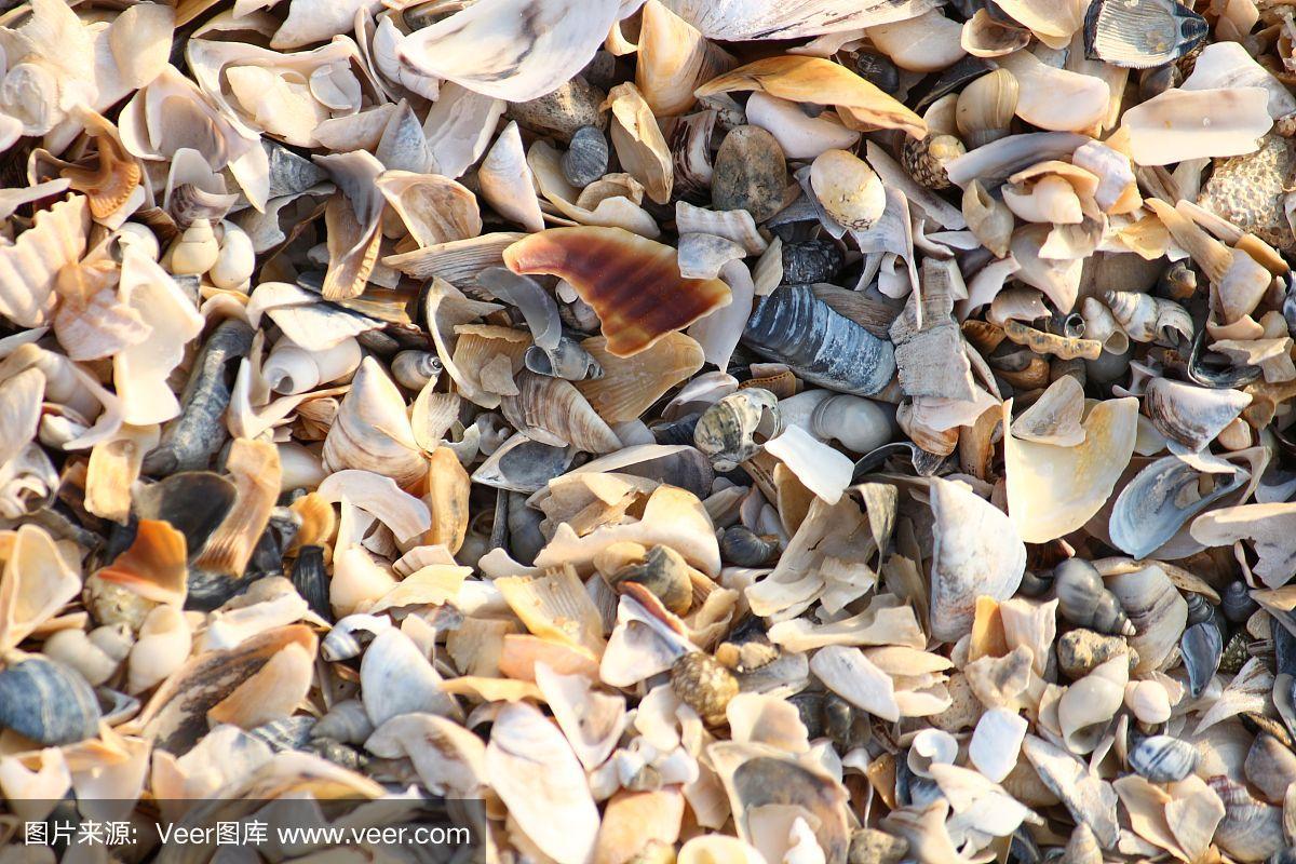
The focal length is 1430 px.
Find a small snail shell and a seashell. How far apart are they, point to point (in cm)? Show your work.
Small snail shell: at (1088, 598), depth ≈ 18.9 cm
Seashell: at (621, 281), depth ≈ 19.6 cm
Gap across the image ≈ 7.5 cm
Depth gap = 19.6 − 18.9 = 0.7 cm
Distance = √(gap across the image² + depth gap²) = √(7.5² + 0.7²) = 7.5 cm
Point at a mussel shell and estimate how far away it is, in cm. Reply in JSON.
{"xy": [819, 342], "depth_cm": 19.6}
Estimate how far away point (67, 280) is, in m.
0.18
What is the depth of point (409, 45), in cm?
19.0
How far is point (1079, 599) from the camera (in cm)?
19.0
